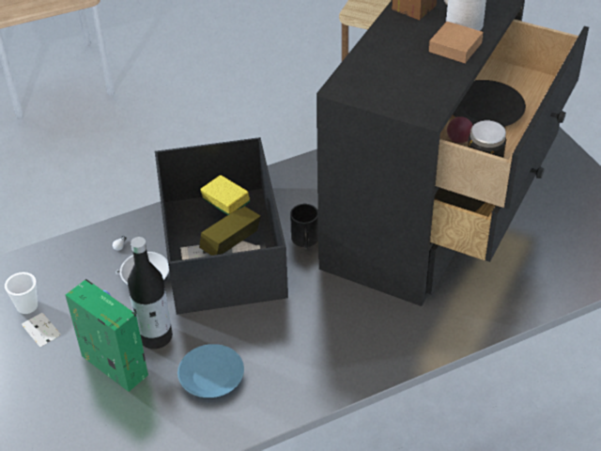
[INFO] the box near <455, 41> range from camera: 221 cm
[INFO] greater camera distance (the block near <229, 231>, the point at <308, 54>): the point at <308, 54>
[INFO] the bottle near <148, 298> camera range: 222 cm
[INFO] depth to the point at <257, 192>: 269 cm
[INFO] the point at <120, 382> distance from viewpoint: 226 cm
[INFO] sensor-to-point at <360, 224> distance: 233 cm
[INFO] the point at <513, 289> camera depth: 244 cm
